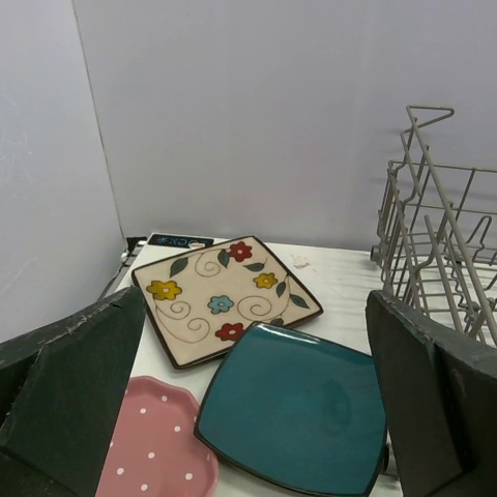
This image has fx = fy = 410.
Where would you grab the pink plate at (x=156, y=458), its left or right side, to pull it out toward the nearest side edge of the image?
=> left
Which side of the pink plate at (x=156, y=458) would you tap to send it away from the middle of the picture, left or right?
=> right
